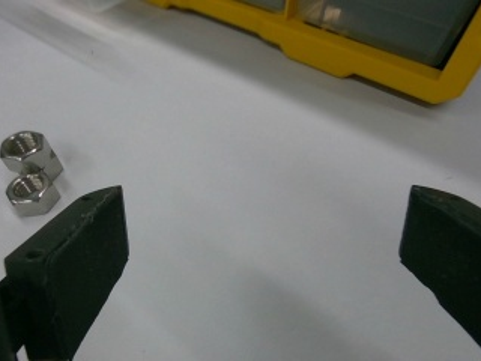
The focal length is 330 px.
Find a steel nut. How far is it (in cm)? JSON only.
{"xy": [26, 154], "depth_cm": 16.6}
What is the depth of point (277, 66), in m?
0.257
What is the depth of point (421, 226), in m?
0.088
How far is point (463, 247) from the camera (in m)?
0.074
